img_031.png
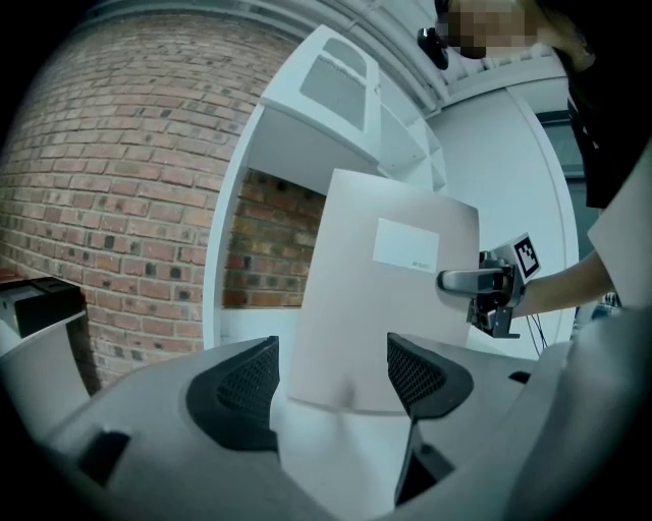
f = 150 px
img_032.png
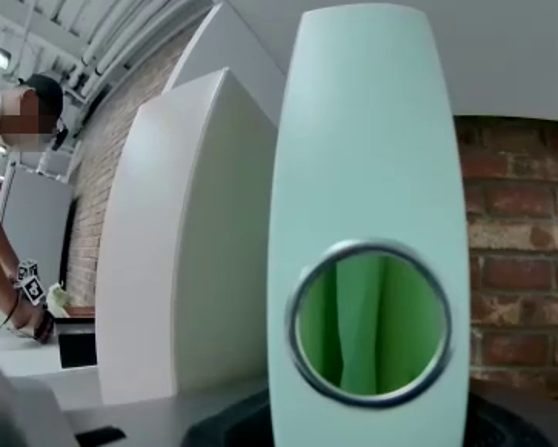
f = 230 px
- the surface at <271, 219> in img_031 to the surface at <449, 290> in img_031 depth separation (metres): 0.349
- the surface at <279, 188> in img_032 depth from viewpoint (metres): 0.068
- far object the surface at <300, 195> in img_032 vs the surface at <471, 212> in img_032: surface at <471, 212> in img_032
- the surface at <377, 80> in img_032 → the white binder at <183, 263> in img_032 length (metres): 0.082
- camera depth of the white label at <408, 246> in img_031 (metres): 0.171
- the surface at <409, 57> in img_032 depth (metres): 0.064
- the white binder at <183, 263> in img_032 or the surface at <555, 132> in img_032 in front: white binder at <183, 263> in img_032
